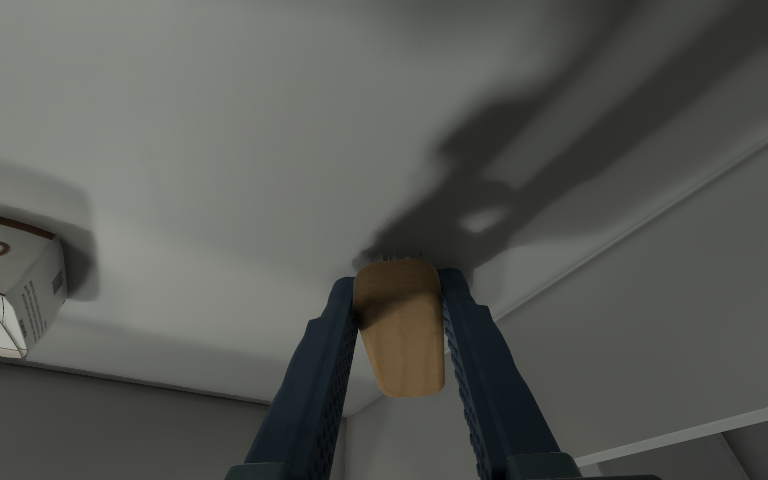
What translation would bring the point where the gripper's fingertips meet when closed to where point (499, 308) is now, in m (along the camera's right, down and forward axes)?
(0.060, 0.017, 0.041)

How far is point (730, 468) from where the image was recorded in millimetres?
580

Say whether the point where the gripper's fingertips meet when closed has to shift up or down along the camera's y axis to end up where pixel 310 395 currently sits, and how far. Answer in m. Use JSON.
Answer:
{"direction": "down", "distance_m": 0.017}

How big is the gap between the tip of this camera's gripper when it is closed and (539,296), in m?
0.083

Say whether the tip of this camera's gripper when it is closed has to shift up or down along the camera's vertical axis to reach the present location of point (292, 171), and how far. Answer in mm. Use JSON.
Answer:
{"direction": "up", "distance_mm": 49}

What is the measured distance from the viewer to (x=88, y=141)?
0.123m

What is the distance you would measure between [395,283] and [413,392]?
0.086 m

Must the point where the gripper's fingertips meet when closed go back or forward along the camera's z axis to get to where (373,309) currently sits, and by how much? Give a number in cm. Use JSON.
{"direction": "back", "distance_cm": 3.1}

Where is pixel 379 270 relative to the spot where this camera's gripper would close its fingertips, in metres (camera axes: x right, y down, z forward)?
(-0.009, -0.011, -0.027)

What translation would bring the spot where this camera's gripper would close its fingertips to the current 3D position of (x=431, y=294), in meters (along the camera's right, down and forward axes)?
(0.011, -0.002, -0.034)

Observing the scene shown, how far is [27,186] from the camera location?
0.447 feet

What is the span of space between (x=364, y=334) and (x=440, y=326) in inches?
1.25

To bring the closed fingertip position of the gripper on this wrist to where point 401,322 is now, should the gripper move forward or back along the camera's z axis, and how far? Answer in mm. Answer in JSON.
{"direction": "back", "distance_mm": 24}

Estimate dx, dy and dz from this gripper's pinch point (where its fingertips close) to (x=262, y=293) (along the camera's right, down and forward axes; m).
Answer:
(-0.072, 0.006, 0.024)

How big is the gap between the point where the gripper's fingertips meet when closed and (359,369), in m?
0.123

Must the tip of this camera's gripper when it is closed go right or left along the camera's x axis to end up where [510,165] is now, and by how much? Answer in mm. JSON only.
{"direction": "right", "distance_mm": 41}

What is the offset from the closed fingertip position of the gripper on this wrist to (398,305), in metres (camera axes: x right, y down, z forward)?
(-0.001, 0.002, -0.032)

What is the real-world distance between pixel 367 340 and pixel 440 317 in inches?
1.31

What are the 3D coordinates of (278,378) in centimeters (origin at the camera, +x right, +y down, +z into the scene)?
(-8.0, 10.5, 27.1)

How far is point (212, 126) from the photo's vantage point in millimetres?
120
